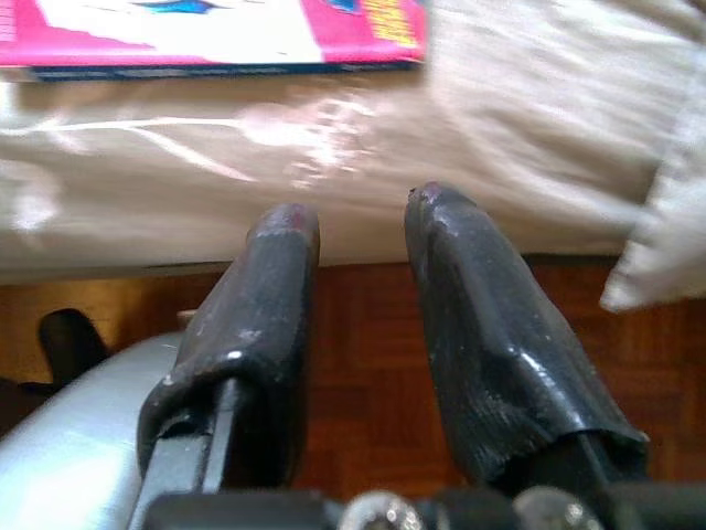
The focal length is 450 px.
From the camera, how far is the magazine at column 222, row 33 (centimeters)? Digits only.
22.7
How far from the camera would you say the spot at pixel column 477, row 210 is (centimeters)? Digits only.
7.7
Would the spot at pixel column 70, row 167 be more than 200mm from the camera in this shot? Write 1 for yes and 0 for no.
1
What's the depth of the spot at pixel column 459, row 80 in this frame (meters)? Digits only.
0.238
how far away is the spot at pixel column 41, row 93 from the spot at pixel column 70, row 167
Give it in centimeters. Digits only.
3.9
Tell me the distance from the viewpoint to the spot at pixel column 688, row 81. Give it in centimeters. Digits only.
23.2
